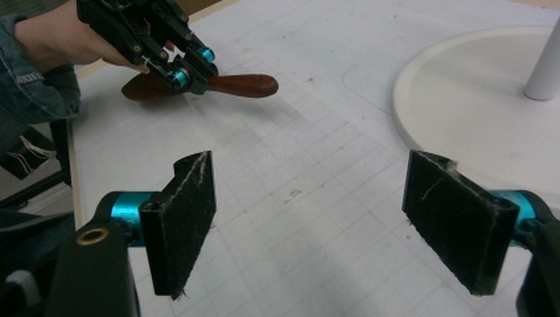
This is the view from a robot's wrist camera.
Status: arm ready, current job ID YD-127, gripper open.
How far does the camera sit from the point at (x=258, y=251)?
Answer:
Its depth is about 7.7 inches.
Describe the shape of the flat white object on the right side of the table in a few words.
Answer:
Round, like a disc
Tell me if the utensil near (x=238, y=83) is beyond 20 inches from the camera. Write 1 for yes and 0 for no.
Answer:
0
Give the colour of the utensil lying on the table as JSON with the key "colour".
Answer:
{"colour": "brown"}
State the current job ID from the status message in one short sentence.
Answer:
The current job ID is YD-127.
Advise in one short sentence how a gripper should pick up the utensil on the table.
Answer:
Grip it gently but firmly around its narrow handle and lift it straight up.
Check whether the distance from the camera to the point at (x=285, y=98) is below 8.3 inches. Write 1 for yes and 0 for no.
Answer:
0
